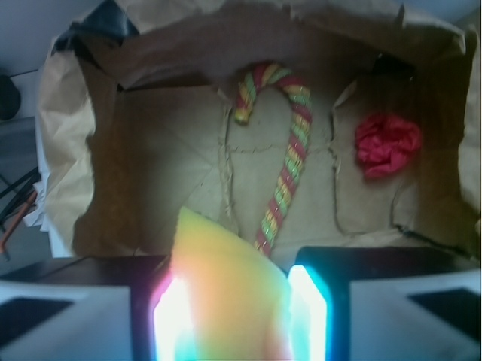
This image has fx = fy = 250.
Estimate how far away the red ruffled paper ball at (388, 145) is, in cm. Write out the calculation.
Physical size ≈ 5.3 cm
Edges: (386, 114), (390, 175)
Size in pixels = √((390 − 386)² + (175 − 114)²) = 61 px
Distance = focal length × physical size / size in pixels = 250 × 5.3 / 61 = 21.7 cm
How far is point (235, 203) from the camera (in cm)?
23.5
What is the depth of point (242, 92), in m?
0.232
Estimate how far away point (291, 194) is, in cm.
23.5
